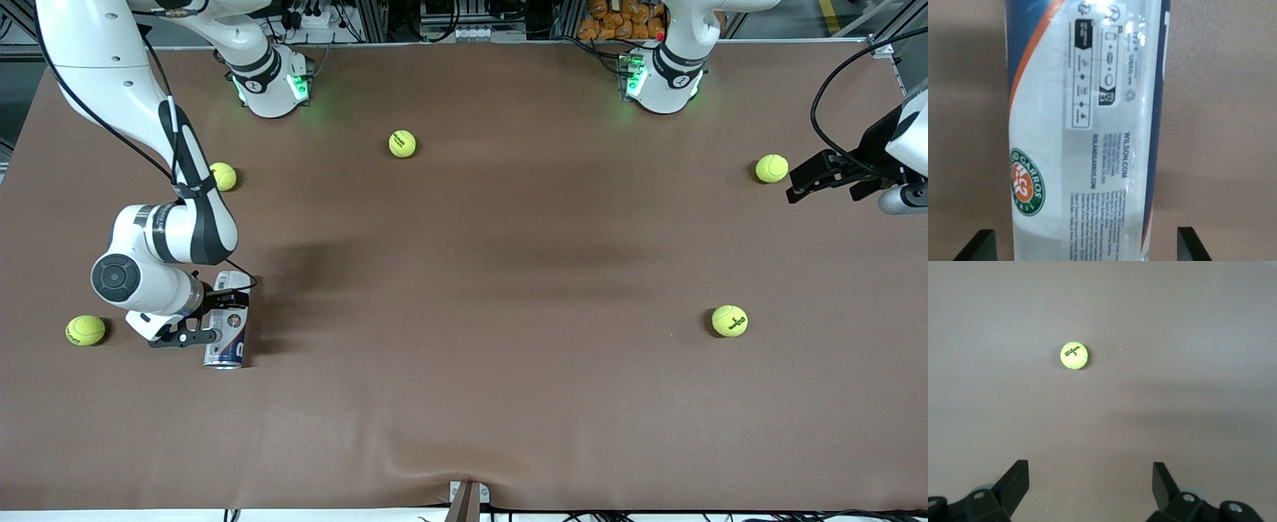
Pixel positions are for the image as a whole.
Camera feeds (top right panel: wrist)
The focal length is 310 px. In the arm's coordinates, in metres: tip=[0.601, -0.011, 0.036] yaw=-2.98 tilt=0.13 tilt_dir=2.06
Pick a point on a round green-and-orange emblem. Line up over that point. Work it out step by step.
Round green-and-orange emblem: at (1027, 182)
Where the gripper would land: (1087, 234)
Gap right in the picture ≈ -0.023 m
Gap up in the picture ≈ 0.044 m
Picture right, in the arm's axes = (cos(yaw), sin(yaw)) = (cos(-2.98), sin(-2.98)) = (-0.987, -0.161)
Picture up, in the arm's axes = (-sin(yaw), cos(yaw)) = (0.161, -0.987)
Move = gap right * picture right + gap up * picture up = -0.023 * (-0.987, -0.161) + 0.044 * (0.161, -0.987) = (0.030, -0.040) m
New position = tip + move = (0.601, -0.011) + (0.030, -0.040) = (0.631, -0.051) m
Distance to move = sqrt(0.030^2 + (-0.040)^2) = 0.050 m
Lined up before the move (within 0.02 m)? 0.050 >= 0.02, so no
